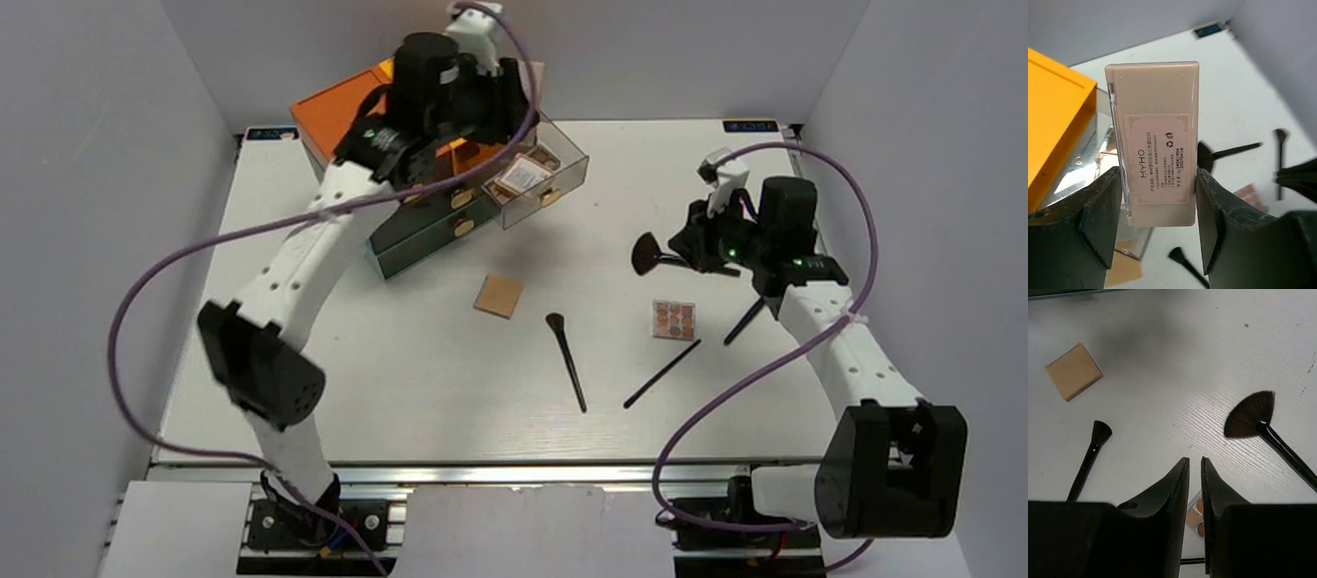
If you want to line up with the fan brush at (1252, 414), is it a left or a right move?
Right
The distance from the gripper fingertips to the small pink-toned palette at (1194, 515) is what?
About 6.8 inches
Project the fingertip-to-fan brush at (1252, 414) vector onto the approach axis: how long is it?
About 5.3 inches
